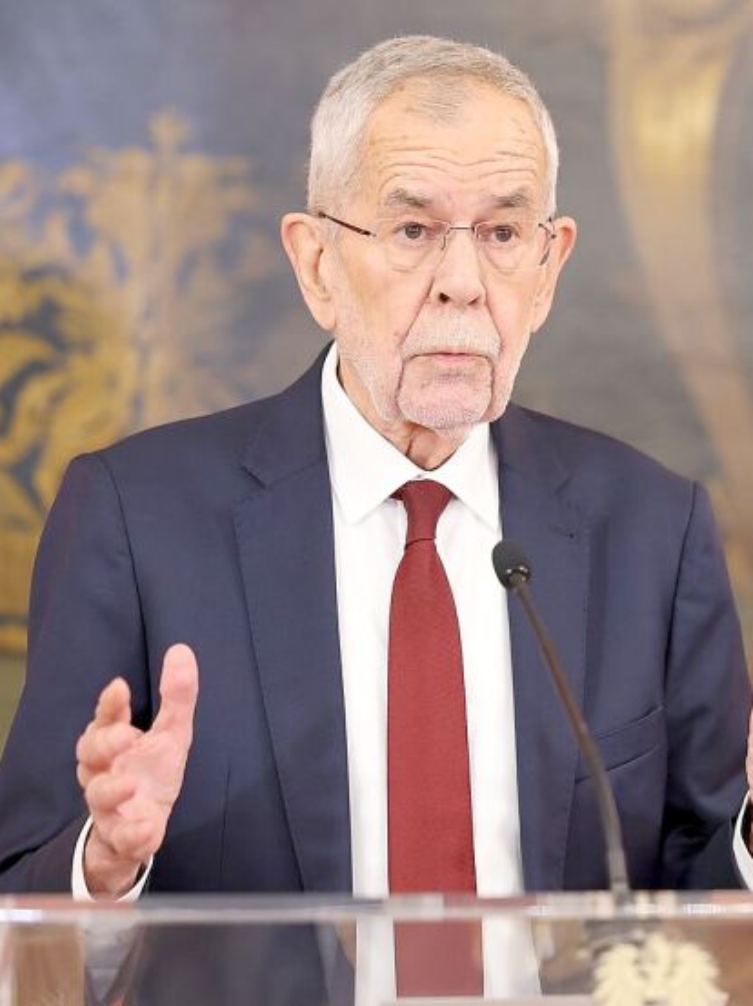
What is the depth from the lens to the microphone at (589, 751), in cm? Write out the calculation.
Opposite edges: (504, 542), (630, 890)
Physical span across the line of sight ≈ 26.9 cm
Span in pixels = √((630 - 504)² + (890 - 542)²) = 370 px
Focal length ≈ 4050 px
Distance from the camera = focal length · physical span / span in pixels = 4050 · 26.9 / 370 = 294.4 cm
